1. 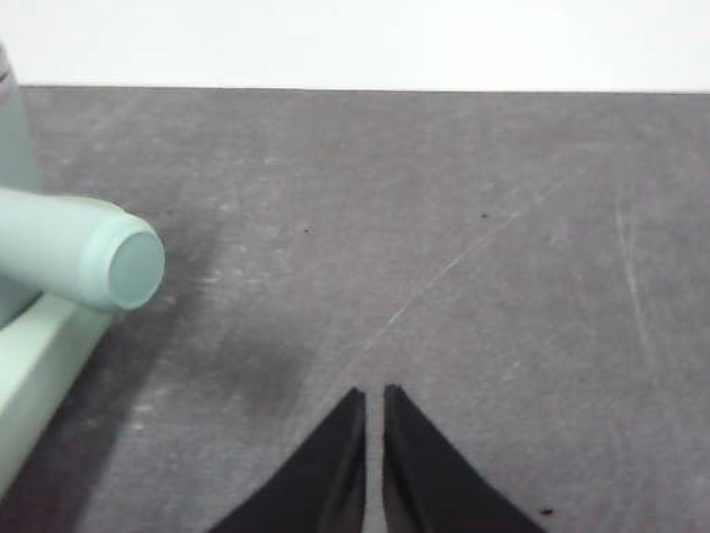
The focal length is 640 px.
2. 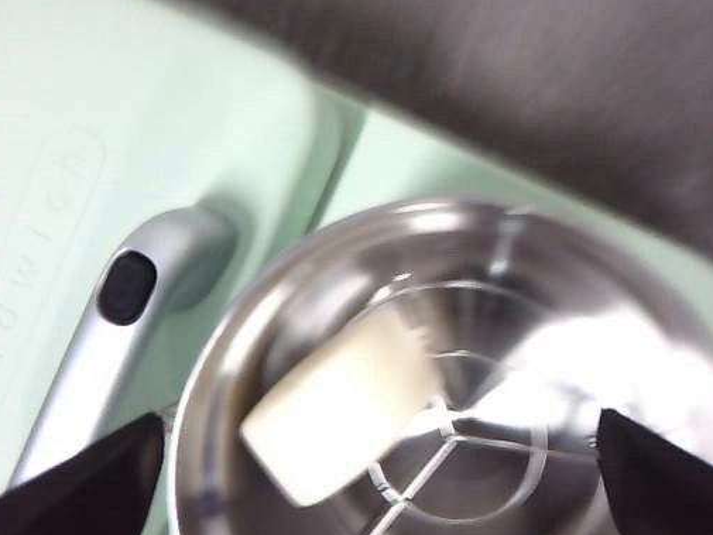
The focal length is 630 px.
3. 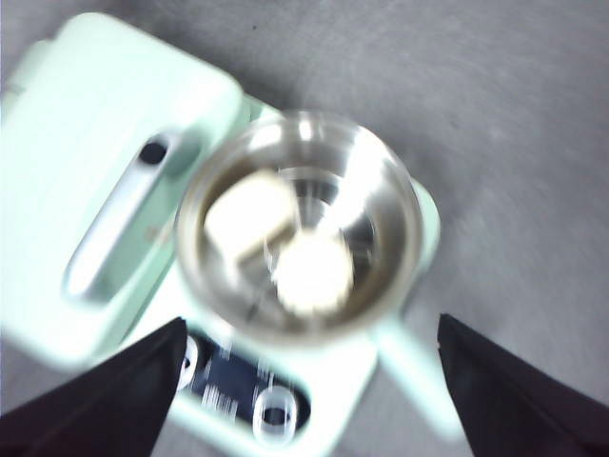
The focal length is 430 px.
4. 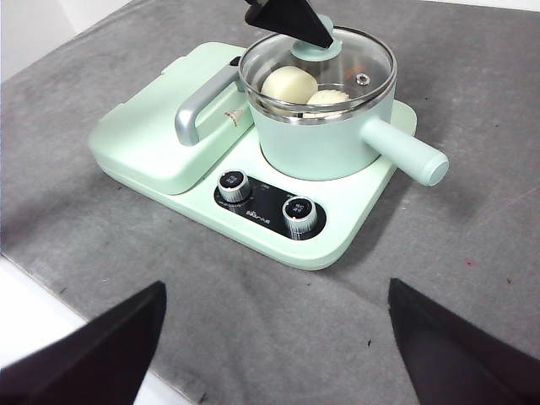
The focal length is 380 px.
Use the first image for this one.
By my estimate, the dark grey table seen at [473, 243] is 41.8 cm from the camera.
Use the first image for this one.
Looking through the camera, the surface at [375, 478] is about 26.2 cm away.
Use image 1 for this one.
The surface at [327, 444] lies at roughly 9.7 cm from the camera.
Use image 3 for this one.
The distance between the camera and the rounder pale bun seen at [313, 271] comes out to 28.6 cm.
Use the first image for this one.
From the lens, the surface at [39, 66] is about 70.6 cm away.
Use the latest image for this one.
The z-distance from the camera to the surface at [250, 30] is 76.8 cm.
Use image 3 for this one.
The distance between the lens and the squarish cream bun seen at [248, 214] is 28.0 cm.
